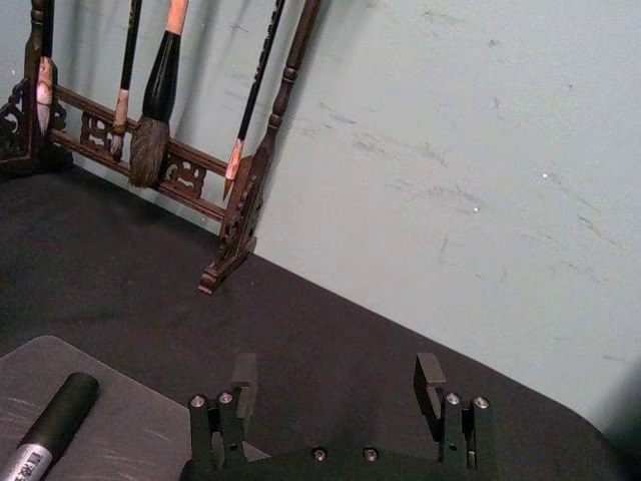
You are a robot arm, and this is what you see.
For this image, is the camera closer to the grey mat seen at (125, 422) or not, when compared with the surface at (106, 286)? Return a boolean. True
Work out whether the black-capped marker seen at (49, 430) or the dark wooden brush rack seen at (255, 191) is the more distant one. The dark wooden brush rack.
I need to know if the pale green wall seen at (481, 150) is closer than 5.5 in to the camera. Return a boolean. False
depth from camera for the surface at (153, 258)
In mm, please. About 378 mm.
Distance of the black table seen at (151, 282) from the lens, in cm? About 34.9 cm.
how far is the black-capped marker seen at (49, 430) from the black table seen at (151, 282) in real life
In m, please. About 0.163 m.
